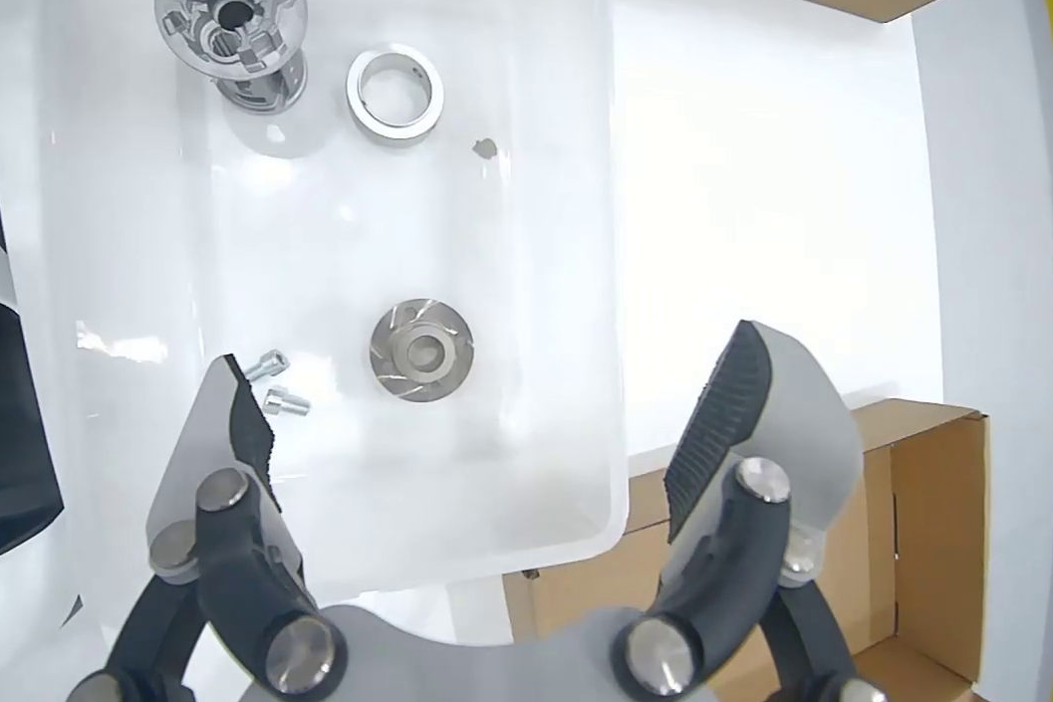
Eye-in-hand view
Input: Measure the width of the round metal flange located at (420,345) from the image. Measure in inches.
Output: around 2.1 inches
